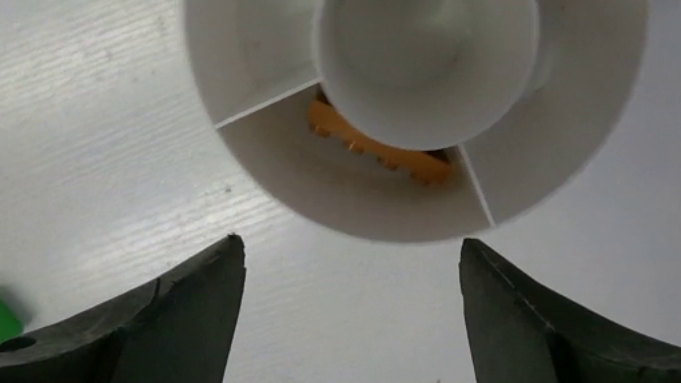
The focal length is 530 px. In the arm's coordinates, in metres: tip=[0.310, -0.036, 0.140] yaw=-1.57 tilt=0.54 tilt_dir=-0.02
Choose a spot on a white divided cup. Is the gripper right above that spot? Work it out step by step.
White divided cup: pixel (427, 16)
Where the gripper would land: (355, 165)
Error right in the image ≈ 0.031 m
Error up in the image ≈ 0.061 m
Image right, in the arm's axes = (cos(yaw), sin(yaw)) = (cos(-1.57), sin(-1.57)) = (0.001, -1.000)
Image up, in the arm's axes = (-sin(yaw), cos(yaw)) = (1.000, 0.001)
Move = error right · image right + error up · image up = 0.031 · (0.001, -1.000) + 0.061 · (1.000, 0.001) = (0.061, -0.031) m
Goal = tip + move = (0.310, -0.036) + (0.061, -0.031) = (0.371, -0.067) m
Length of the move = √(0.061² + (-0.031)²) = 0.068 m
Lined up (within 0.02 m)? 0.068 ≥ 0.02, so no
